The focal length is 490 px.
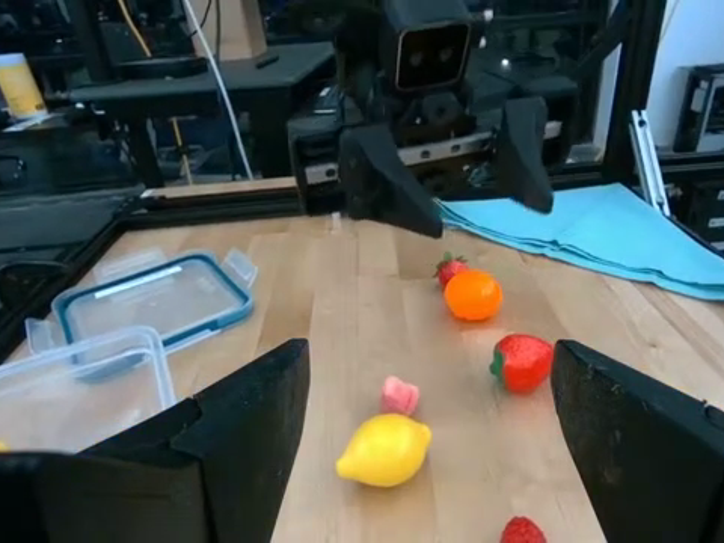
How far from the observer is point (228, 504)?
66 millimetres

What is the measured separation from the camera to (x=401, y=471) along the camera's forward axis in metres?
0.297

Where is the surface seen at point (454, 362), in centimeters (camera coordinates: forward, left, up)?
(41.1, -7.9, -7.7)

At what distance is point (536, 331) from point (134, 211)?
60.5 cm

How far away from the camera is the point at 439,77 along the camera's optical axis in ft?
0.969

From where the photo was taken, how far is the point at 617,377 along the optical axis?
0.263 feet

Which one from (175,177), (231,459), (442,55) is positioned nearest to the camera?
(231,459)

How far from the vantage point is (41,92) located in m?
1.932

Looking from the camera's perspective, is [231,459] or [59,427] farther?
[59,427]

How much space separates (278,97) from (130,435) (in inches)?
38.36

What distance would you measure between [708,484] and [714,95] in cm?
387.5

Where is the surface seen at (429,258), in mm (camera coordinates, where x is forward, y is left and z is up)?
(571, -80, 15)

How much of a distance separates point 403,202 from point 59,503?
0.770 feet

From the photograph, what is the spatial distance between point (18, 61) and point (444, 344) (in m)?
2.087

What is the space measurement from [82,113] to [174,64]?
3.401ft

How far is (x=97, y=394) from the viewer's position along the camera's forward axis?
0.418m

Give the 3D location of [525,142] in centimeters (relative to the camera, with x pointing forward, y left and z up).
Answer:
(27.6, -9.4, 7.4)

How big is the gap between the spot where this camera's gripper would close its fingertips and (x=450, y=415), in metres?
0.270

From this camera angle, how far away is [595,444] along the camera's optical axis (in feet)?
0.272

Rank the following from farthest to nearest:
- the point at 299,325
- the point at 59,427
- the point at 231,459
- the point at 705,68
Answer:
the point at 705,68 > the point at 299,325 > the point at 59,427 > the point at 231,459

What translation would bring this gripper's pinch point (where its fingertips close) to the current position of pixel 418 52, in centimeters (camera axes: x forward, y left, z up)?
(16.8, -1.6, 14.5)

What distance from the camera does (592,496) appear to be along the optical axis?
8.6 cm

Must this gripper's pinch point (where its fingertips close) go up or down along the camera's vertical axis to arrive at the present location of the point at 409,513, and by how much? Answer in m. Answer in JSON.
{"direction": "down", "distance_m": 0.128}

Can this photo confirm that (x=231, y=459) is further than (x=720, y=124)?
No

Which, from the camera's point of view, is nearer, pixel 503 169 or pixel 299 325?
pixel 503 169

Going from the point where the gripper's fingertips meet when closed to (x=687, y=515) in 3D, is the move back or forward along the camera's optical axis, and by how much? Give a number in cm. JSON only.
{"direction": "back", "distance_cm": 4.7}

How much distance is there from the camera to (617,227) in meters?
0.573
